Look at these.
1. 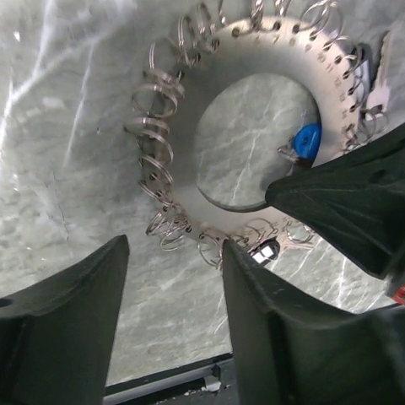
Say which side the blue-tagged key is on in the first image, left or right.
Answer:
right
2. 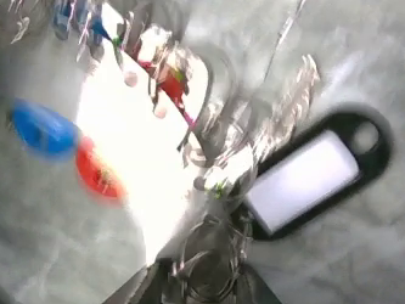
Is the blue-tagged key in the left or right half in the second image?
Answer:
left
